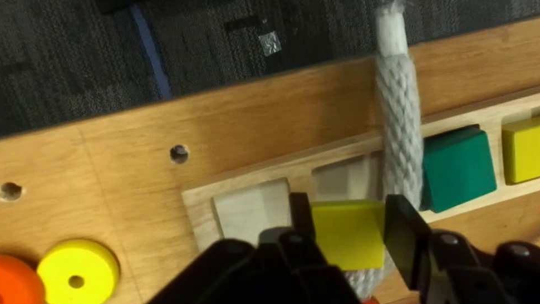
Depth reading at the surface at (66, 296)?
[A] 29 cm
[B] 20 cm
[B]
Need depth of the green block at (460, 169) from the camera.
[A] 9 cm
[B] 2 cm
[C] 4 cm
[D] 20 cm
[D]
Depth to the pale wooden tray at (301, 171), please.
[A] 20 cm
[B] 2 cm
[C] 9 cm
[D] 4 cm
[A]
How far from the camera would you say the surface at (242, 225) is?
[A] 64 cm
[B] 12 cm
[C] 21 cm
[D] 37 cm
[C]
